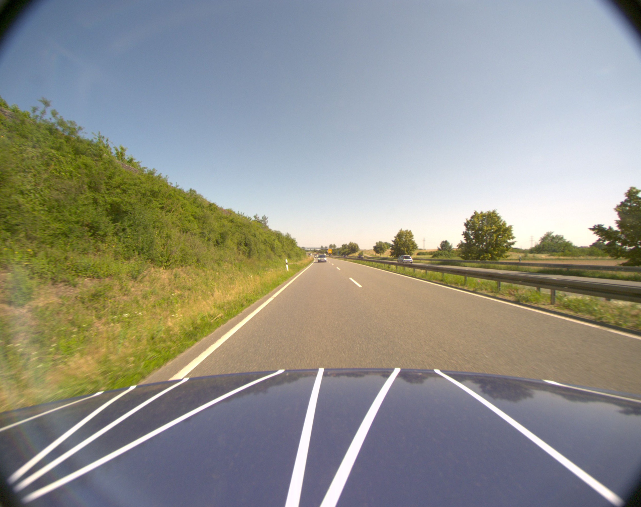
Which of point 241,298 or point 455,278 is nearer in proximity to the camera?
point 241,298

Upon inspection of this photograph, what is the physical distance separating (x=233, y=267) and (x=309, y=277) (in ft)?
18.2

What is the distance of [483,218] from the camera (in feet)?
97.3

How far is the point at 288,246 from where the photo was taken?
44545mm

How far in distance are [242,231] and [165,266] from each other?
458 inches

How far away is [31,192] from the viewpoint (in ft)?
19.9

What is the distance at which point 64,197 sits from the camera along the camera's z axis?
7053 mm

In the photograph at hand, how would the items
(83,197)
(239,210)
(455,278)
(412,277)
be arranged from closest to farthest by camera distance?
(83,197) < (455,278) < (412,277) < (239,210)

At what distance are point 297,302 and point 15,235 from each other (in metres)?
7.48

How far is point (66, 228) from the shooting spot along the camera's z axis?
21.7 ft

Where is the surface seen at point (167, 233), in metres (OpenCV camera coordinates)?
(-7.80, -1.12, 11.36)

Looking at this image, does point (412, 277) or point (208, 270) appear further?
point (412, 277)

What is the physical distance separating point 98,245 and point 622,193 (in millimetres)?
30102

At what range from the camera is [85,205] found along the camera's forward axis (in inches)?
297

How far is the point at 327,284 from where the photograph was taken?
39.8 ft

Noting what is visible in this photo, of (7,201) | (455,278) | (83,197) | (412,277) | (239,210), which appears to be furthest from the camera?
(239,210)

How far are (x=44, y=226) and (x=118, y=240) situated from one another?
2.32 metres

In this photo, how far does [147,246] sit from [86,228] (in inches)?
81.7

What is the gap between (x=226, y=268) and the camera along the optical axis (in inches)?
586

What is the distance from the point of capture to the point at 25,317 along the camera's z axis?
4.49 m

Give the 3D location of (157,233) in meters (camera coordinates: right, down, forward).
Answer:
(-7.63, -1.04, 10.47)

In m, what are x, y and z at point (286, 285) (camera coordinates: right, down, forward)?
(-1.99, 1.64, 12.59)

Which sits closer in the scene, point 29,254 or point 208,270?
point 29,254
